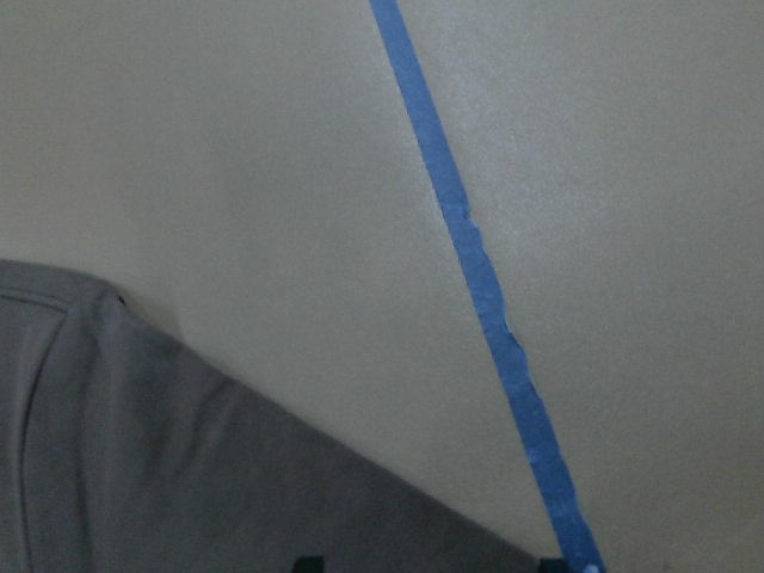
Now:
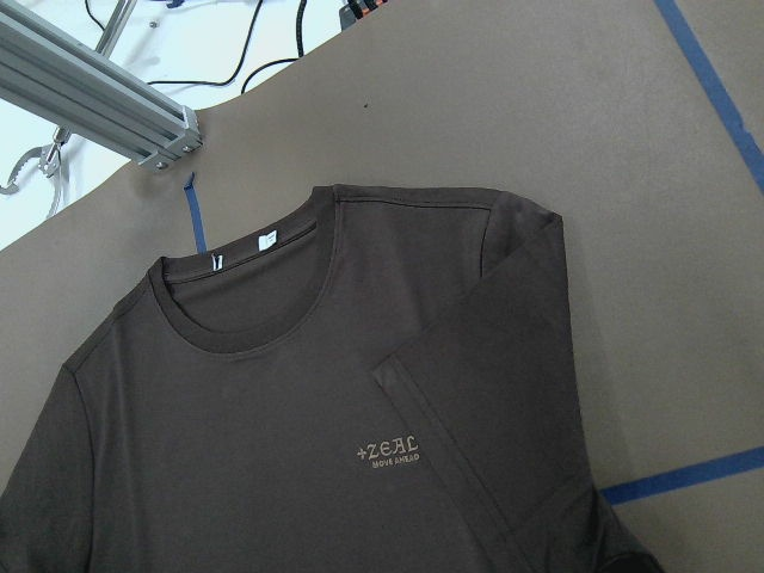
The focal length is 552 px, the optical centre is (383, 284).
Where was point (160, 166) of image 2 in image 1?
out of view
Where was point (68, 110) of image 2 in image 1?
out of view
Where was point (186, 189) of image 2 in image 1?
out of view
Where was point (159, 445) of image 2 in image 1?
out of view
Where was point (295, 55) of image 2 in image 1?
out of view
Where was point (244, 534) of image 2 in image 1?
out of view
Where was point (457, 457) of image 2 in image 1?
out of view
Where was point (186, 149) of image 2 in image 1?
out of view
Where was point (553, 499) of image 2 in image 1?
out of view
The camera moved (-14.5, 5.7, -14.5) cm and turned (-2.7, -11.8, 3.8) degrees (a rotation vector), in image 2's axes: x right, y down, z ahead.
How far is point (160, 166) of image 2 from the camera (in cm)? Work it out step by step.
In image 1: out of view, so can't triangulate
Depth by eye: about 51.6 cm
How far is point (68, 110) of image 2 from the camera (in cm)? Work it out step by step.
In image 1: out of view, so can't triangulate
Depth by eye: about 42.7 cm
